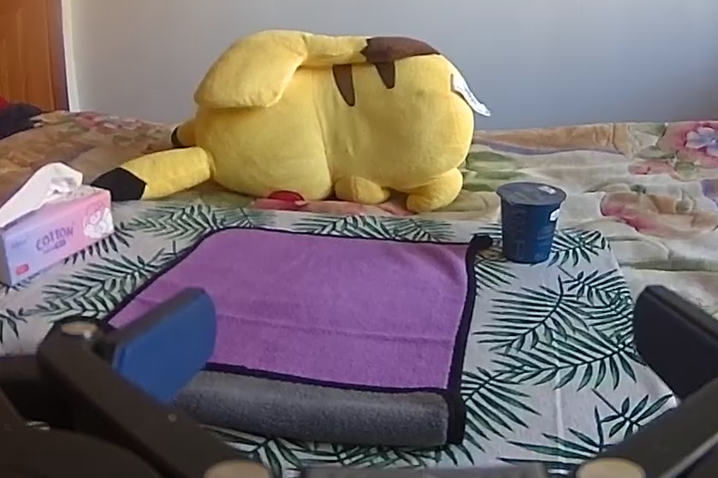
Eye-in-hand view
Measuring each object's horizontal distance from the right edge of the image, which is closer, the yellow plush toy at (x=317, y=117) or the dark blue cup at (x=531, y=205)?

the dark blue cup

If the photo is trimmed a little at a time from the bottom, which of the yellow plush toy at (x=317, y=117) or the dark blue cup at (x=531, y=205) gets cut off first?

the dark blue cup

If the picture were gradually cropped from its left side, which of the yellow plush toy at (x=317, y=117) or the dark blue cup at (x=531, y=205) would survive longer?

the dark blue cup

